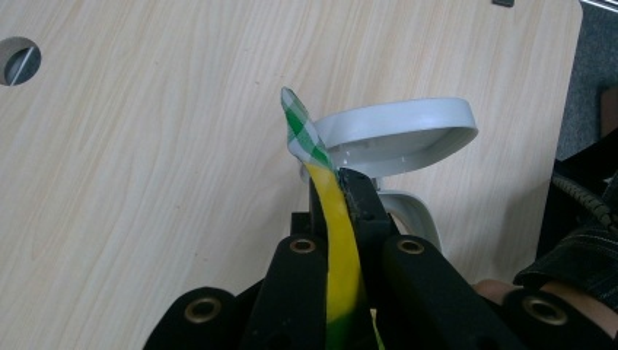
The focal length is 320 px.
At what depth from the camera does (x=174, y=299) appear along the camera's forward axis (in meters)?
0.268

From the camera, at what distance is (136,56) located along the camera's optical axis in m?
0.301

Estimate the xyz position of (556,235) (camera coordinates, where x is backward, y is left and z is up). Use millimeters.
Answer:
(-293, -231, -56)

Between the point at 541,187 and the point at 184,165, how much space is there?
0.329m

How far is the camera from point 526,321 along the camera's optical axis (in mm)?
53

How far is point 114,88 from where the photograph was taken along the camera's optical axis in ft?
0.969

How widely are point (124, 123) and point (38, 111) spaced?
0.080m

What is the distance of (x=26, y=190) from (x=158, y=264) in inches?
5.37

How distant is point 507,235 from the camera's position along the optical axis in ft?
0.931

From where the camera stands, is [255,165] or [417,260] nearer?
[417,260]

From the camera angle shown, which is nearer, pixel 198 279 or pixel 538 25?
pixel 198 279

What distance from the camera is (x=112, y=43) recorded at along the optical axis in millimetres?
302

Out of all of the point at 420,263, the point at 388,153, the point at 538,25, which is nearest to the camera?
the point at 420,263

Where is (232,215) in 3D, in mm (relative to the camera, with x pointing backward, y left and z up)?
(-280, 68, -35)

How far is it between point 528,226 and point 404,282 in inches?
11.40

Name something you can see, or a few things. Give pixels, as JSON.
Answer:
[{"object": "bowl", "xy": [400, 134]}]

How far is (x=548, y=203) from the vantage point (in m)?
0.298

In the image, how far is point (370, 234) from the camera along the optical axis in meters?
0.080
